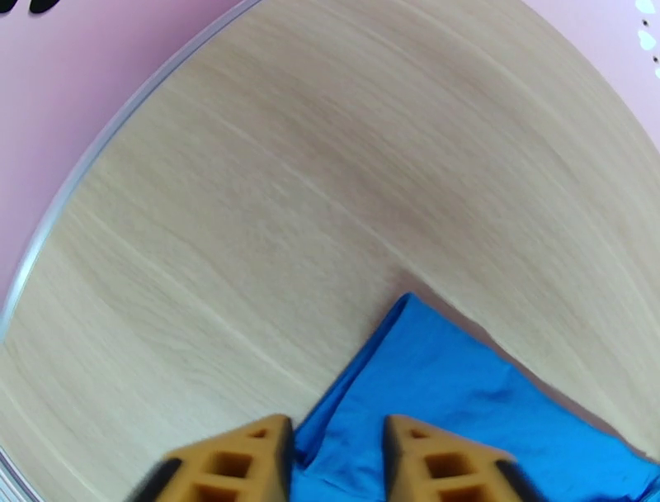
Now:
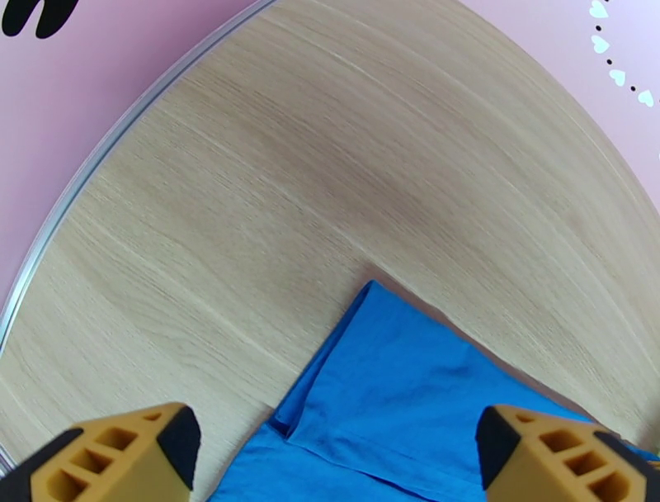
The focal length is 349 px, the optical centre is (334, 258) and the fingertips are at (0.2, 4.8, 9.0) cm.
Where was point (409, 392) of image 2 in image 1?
[443, 418]
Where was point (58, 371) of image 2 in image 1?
[54, 376]
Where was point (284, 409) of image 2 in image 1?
[302, 434]
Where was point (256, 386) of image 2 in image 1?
[271, 408]
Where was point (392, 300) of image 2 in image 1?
[431, 317]
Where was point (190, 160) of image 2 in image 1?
[201, 146]
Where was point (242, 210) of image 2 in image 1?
[259, 204]
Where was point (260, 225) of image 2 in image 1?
[280, 223]
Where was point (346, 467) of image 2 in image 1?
[367, 497]
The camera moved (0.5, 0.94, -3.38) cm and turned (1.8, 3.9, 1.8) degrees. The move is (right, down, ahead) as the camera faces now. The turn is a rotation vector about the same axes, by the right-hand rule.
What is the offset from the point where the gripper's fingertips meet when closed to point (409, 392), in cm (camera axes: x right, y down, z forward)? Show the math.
In image 1: (443, 418)
Lens distortion: too large to triangulate
Depth ≈ 22.6 cm
Right of the camera ≈ 5.3 cm
Down from the camera ≈ 9.4 cm
From the fingertips = (right, down, depth) - fingertips = (5.3, 9.4, 22.6) - (0.2, 4.8, 9.0) = (5.1, 4.6, 13.6) cm
If I closed now, would that point be between the fingertips? no
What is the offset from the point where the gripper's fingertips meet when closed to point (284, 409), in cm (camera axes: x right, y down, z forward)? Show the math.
In image 1: (302, 434)
Lens distortion: too large to triangulate
Depth ≈ 21.2 cm
Right of the camera ≈ -3.3 cm
Down from the camera ≈ 9.9 cm
From the fingertips = (right, down, depth) - fingertips = (-3.3, 9.9, 21.2) - (0.2, 4.8, 9.0) = (-3.5, 5.1, 12.2) cm
If I closed now, would that point be between the fingertips? no
